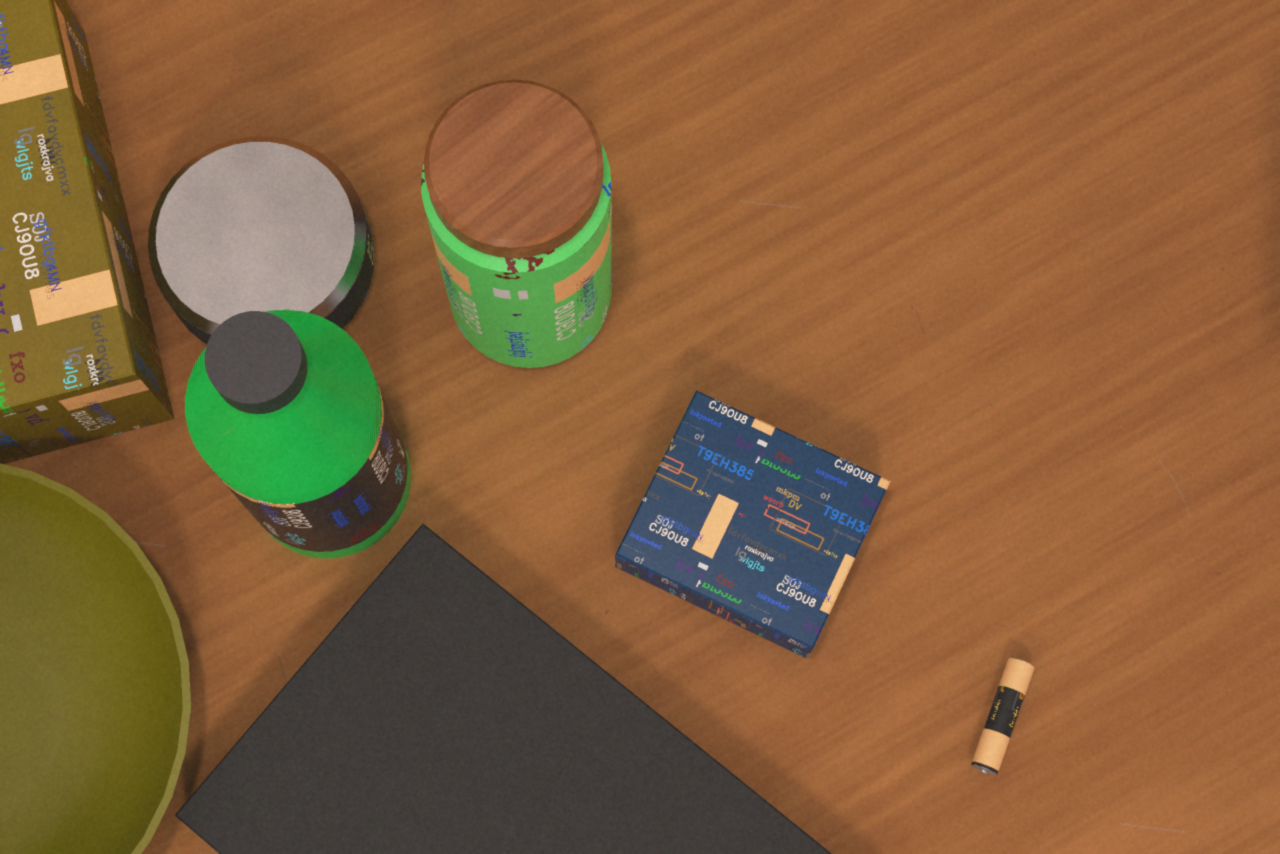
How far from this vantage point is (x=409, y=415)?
787 millimetres

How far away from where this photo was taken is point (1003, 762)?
0.756 m

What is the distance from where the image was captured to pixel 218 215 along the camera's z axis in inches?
30.28

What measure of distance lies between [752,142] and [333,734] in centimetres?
29.4

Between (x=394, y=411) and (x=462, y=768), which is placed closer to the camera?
(x=462, y=768)

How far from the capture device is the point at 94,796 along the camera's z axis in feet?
2.427

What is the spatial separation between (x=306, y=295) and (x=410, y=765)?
18.4 centimetres

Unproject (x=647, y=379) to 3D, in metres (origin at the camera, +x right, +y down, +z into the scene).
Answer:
(0.003, -0.019, 0.791)

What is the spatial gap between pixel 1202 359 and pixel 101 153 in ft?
1.465

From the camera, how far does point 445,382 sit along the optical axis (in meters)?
0.790

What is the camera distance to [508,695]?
0.736m

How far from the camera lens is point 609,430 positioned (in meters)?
0.786

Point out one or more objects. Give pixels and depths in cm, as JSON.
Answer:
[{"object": "can", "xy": [260, 235], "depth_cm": 76.7}, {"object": "battery", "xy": [1002, 716], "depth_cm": 75.0}]

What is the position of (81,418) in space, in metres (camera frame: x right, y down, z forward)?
(-0.212, -0.003, 0.752)

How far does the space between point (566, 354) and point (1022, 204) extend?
199mm

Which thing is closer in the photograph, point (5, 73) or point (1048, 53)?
point (5, 73)

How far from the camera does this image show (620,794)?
727mm

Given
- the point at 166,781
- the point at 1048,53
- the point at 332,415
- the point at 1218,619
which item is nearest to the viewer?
the point at 332,415
